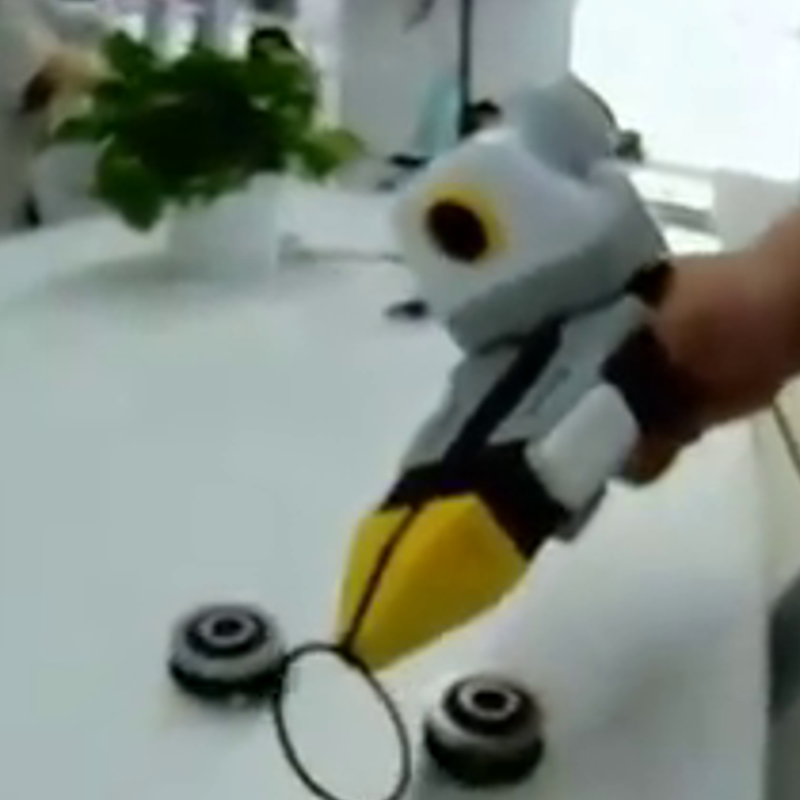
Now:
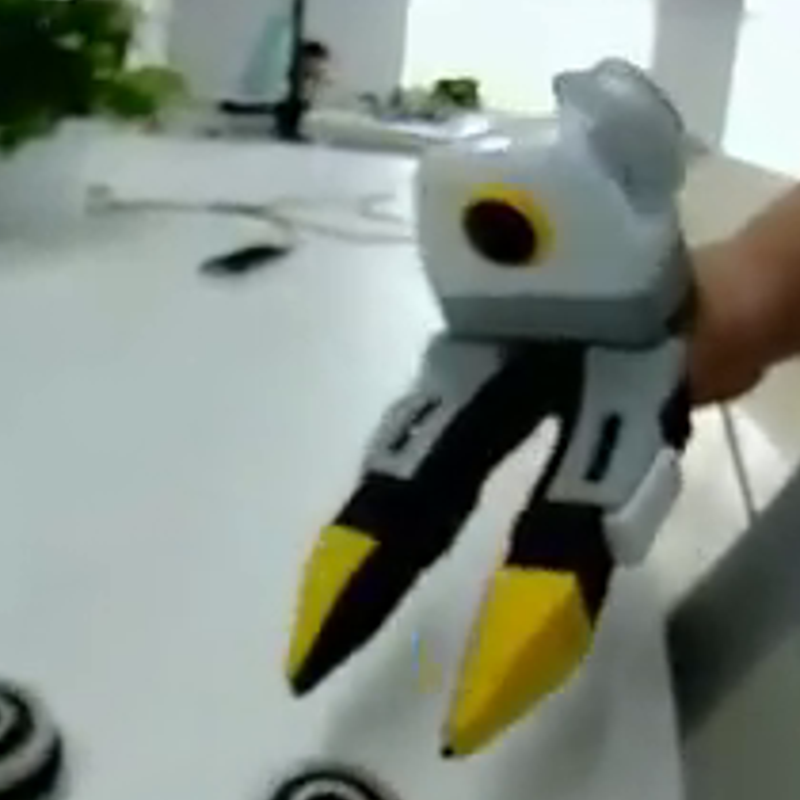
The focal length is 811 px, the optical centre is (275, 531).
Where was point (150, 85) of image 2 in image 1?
[336, 145]
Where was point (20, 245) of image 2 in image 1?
[218, 287]
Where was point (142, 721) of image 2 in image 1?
hidden
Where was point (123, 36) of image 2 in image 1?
[308, 97]
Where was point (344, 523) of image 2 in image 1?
moved
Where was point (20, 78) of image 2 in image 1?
[217, 134]
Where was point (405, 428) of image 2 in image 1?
moved
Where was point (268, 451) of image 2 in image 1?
hidden
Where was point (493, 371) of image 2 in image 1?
moved
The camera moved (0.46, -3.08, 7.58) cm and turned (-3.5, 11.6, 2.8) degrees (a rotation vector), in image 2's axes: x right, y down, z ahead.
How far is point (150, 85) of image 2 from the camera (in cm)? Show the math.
Match in image 1: (336, 145)
Lens distortion: too large to triangulate
Depth by eye ≈ 73.1 cm
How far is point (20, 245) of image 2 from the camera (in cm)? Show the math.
Match in image 1: (218, 287)
Lens distortion: too large to triangulate
Depth by eye ≈ 75.4 cm
